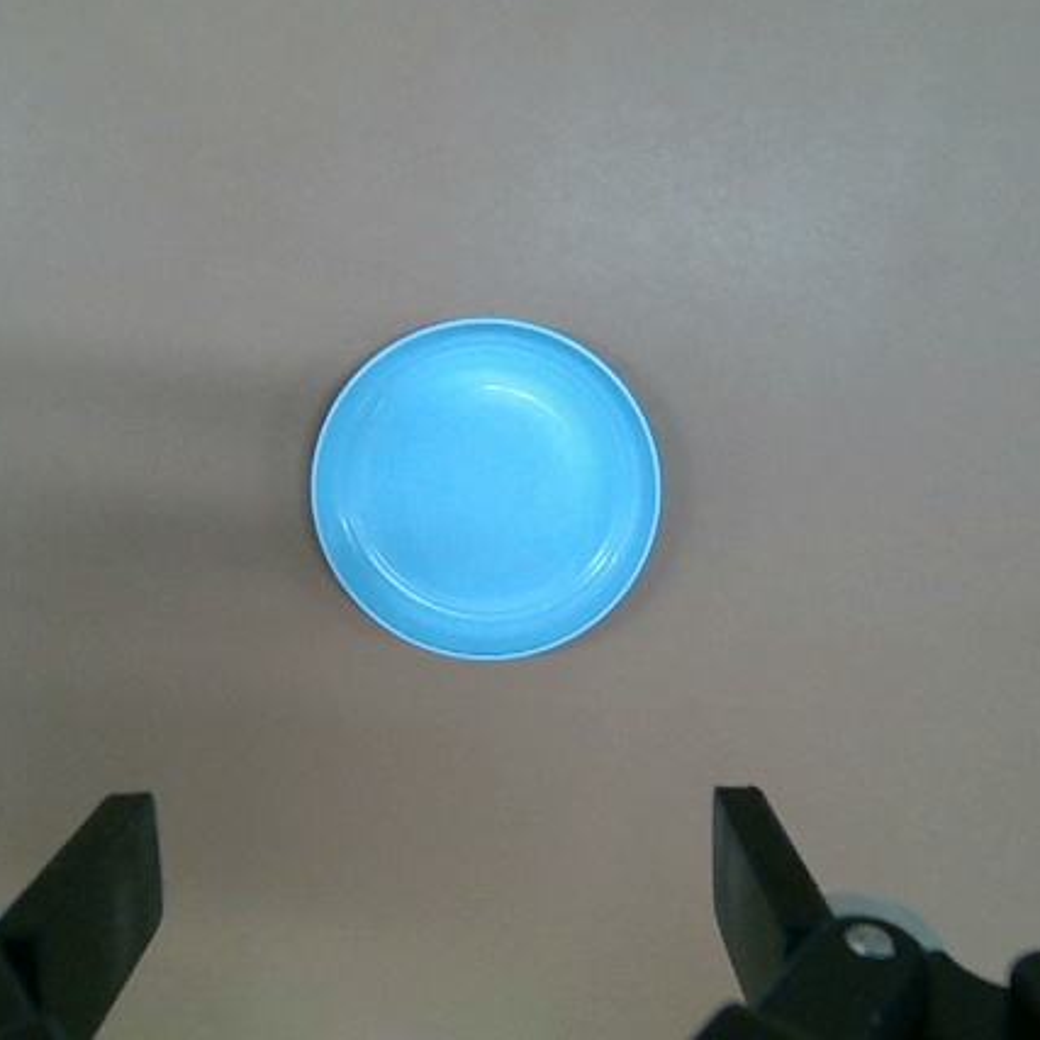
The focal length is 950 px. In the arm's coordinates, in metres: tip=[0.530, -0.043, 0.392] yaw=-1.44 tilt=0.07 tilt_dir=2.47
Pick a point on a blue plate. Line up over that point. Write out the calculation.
Blue plate: at (485, 478)
Spot straight below the gripper: (507, 452)
Offset right in the image ≈ -0.012 m
Offset up in the image ≈ -0.016 m
Image right, in the arm's axes = (cos(yaw), sin(yaw)) = (cos(-1.44), sin(-1.44)) = (0.130, -0.991)
Image up, in the arm's axes = (-sin(yaw), cos(yaw)) = (0.991, 0.130)
Move = offset right × image right + offset up × image up = -0.012 × (0.130, -0.991) + (-0.016) × (0.991, 0.130) = (-0.017, 0.010) m
Target = tip + move = (0.530, -0.043) + (-0.017, 0.010) = (0.513, -0.033) m
Length of the move = √((-0.017)² + 0.010²) = 0.01972 m
Lined up before moving (within 0.02 m)? 0.01972 < 0.02, so yes
